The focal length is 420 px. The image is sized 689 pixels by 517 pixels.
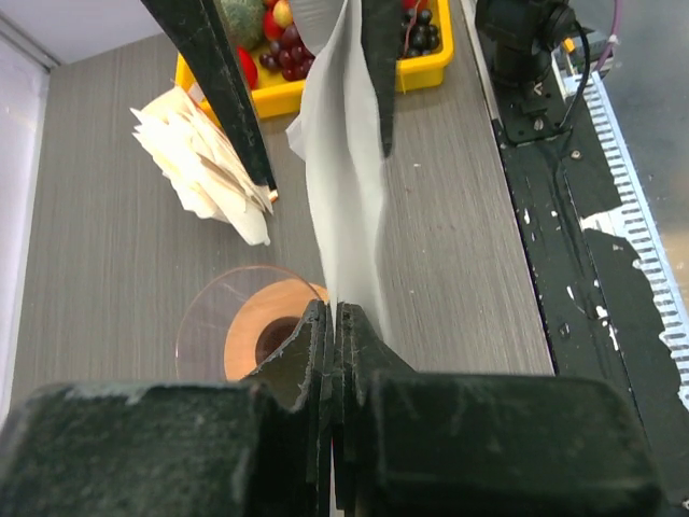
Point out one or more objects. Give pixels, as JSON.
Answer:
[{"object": "coffee filter", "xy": [345, 195]}]

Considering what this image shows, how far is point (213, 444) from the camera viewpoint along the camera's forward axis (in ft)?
0.102

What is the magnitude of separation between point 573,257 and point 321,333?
42.0 cm

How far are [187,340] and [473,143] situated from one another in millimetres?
394

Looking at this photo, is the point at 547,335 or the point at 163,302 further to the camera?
the point at 163,302

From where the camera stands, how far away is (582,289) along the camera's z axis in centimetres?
43.7

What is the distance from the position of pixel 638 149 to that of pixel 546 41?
0.164 m

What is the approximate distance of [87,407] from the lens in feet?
0.107

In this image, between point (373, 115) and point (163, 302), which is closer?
point (373, 115)

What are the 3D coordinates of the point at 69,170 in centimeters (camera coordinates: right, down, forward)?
(-44.5, -14.5, 67.5)

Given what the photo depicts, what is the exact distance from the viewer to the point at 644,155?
17.97 inches

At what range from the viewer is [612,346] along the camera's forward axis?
41.6 centimetres

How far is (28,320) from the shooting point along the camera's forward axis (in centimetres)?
61.3

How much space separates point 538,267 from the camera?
1.489 feet

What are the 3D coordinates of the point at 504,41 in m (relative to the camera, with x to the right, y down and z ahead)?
(0.163, -0.225, 0.430)

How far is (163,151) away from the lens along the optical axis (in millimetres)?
448

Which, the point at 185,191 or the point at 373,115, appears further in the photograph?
the point at 185,191

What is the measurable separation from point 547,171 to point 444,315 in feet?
0.662
